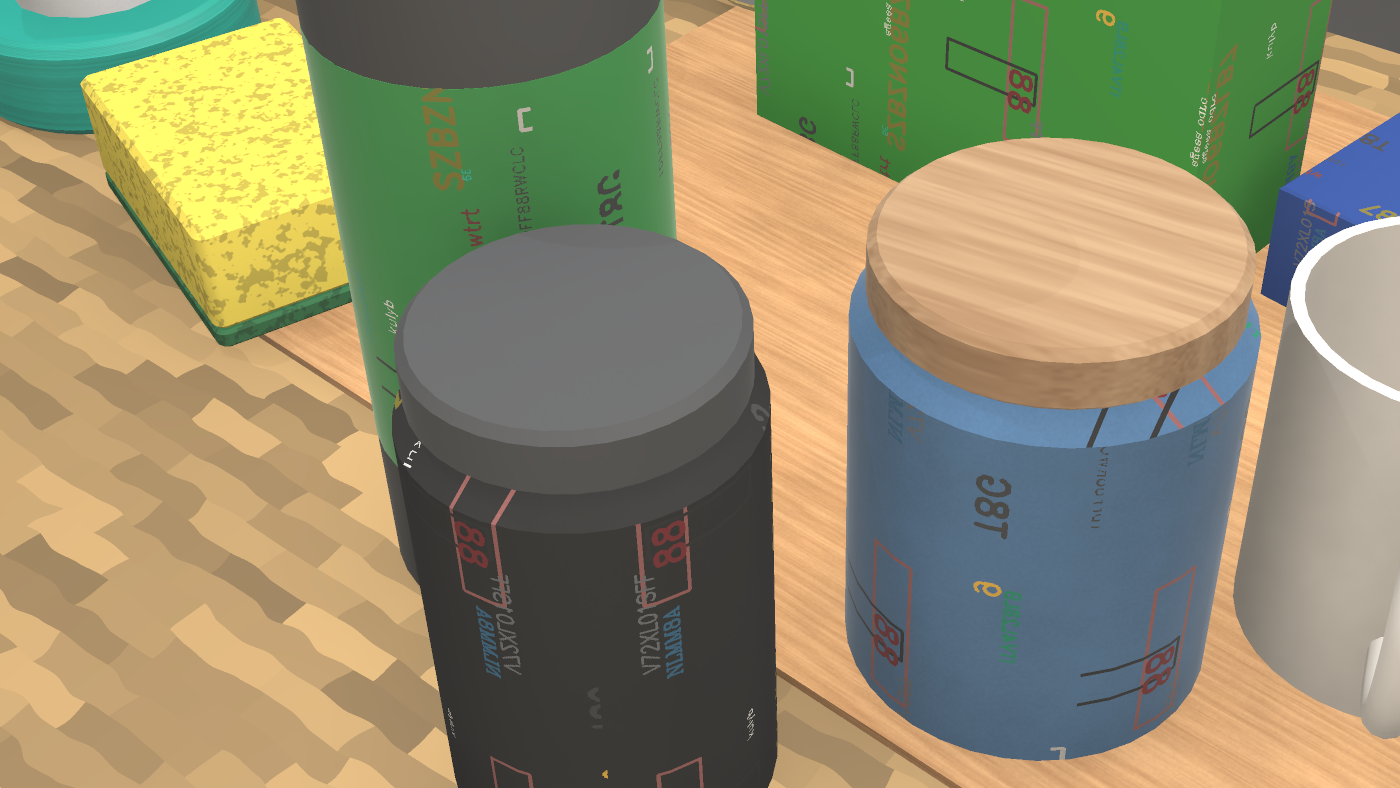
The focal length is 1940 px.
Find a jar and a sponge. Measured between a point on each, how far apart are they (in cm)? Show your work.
Jar: at (1043, 442), depth ~ 37.0 cm
Sponge: at (226, 176), depth ~ 56.0 cm
Gap across the image ~ 21.4 cm
Depth gap = 56.0 - 37.0 = 19.0 cm
Total distance = sqrt(gap across the image**2 + depth gap**2) = sqrt(21.4**2 + 19.0**2) = 28.6 cm
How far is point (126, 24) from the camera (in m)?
0.65
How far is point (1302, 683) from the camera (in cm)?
44.6
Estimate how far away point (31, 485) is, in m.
0.52
